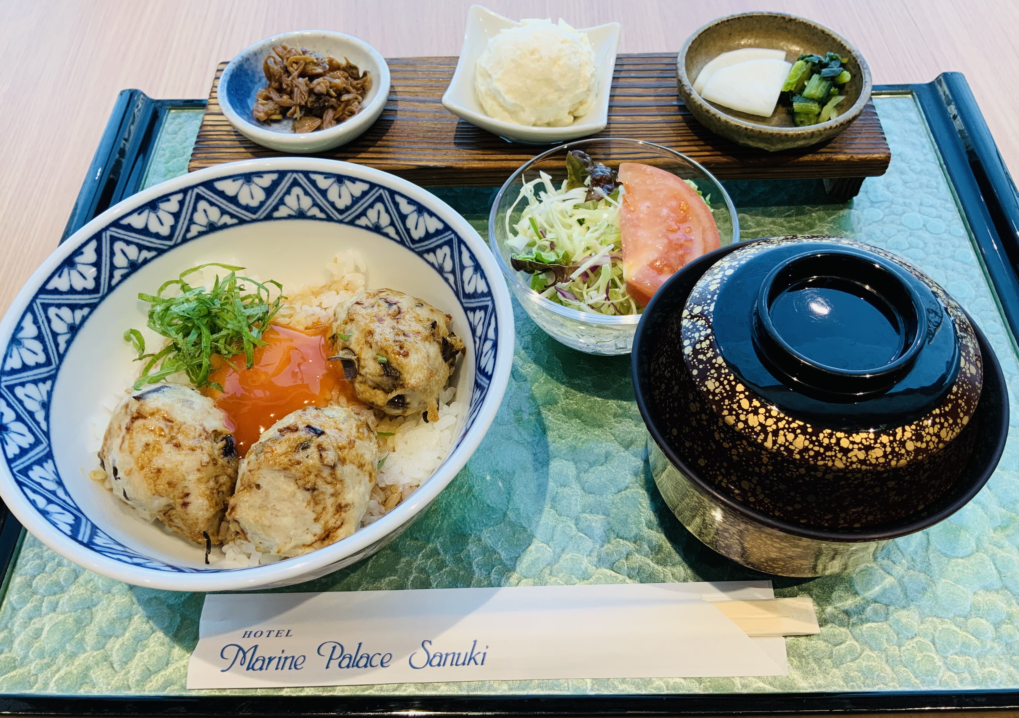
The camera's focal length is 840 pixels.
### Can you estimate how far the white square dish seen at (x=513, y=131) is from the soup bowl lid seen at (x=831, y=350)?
22.3 cm.

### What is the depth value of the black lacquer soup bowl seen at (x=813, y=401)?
23.9 cm.

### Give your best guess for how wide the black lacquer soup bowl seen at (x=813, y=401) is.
11.1 cm.

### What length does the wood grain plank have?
34.9 cm.

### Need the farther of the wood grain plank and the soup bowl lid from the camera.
The wood grain plank.

